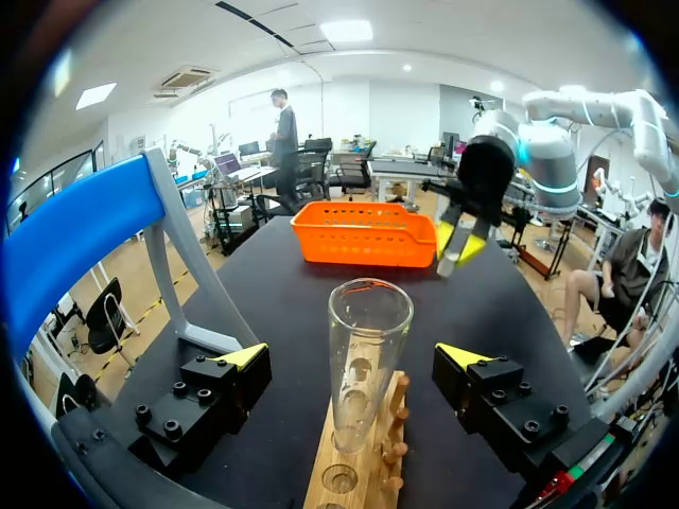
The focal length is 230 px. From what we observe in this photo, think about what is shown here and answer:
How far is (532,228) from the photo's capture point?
2852 mm

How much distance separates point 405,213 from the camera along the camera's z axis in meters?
0.517

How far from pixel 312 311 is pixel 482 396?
0.303m

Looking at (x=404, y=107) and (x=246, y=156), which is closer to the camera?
(x=404, y=107)

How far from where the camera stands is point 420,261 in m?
0.429

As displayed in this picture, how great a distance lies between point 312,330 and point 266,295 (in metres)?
0.120

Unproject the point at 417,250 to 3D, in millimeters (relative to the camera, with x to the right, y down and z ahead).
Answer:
(127, -28, 413)

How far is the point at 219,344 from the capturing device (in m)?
0.260

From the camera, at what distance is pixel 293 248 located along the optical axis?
0.511 meters

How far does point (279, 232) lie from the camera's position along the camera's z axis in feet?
1.940

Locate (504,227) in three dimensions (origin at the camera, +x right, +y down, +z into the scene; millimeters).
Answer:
(2278, -564, 2736)

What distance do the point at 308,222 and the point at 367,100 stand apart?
16.181 ft

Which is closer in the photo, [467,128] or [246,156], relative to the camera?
[467,128]

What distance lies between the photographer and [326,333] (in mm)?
306

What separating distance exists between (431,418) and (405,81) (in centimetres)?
556.0

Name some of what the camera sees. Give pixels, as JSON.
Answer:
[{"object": "tube", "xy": [368, 319]}]

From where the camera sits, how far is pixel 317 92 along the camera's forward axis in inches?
154.18

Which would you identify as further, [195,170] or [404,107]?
[404,107]
